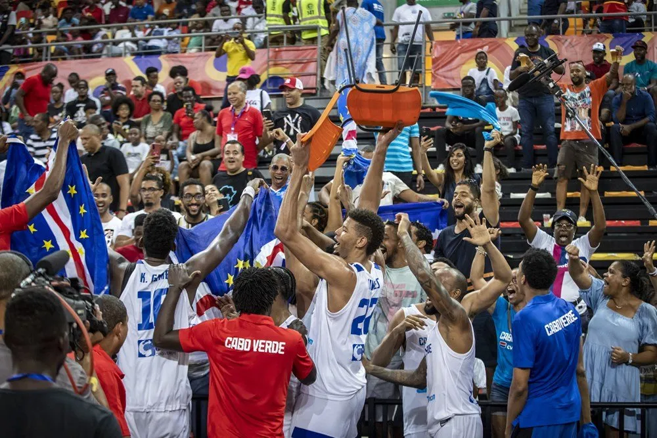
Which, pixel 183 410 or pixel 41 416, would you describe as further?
pixel 183 410

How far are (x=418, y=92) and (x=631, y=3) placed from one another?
11.3m

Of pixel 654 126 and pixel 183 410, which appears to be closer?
pixel 183 410

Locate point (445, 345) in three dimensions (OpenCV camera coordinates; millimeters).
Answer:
(736, 791, 5340)

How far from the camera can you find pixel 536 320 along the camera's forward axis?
18.0 ft

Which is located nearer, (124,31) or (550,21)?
(550,21)

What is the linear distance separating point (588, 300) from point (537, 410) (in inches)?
83.9

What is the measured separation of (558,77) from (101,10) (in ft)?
34.2

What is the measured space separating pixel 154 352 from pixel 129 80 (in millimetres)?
11521

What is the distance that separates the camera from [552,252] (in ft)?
27.6

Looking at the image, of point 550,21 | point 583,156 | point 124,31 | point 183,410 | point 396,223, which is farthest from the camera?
point 124,31

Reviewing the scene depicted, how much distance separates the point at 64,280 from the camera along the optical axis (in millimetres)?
3648

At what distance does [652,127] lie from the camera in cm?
1219

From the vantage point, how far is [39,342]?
3.03 m

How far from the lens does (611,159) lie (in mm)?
9828

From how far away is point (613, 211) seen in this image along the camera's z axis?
38.1 feet

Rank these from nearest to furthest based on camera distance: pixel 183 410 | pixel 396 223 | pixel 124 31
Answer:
pixel 183 410 → pixel 396 223 → pixel 124 31

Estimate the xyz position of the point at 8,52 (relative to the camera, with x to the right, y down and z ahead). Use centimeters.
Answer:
(-660, -342, 1753)

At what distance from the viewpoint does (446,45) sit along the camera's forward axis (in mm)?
14648

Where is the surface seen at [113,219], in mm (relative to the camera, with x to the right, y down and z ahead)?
(-2144, 0, 8508)

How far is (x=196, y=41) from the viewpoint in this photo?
17.0 metres

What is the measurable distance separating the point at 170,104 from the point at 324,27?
9.53 feet

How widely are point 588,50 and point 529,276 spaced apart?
9.53m
